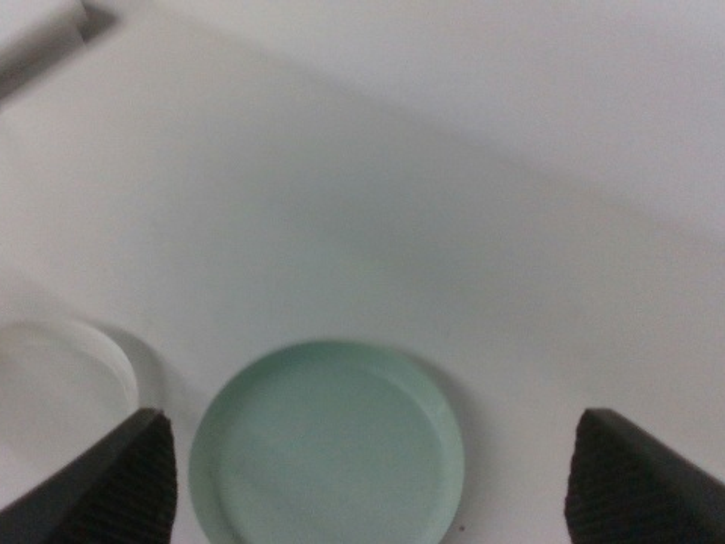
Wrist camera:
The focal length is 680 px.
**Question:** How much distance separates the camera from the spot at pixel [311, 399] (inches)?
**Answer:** The spot at pixel [311, 399] sits about 20.0 in away.

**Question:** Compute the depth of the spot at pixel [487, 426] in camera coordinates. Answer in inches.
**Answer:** Looks like 20.0 in.

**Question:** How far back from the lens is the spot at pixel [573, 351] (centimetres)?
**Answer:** About 55.0 cm from the camera.

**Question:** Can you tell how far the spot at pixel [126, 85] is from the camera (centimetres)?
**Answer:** I'd estimate 77.7 cm.

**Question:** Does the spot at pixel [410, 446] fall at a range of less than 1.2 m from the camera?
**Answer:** yes

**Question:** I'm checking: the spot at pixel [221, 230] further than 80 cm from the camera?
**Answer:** no

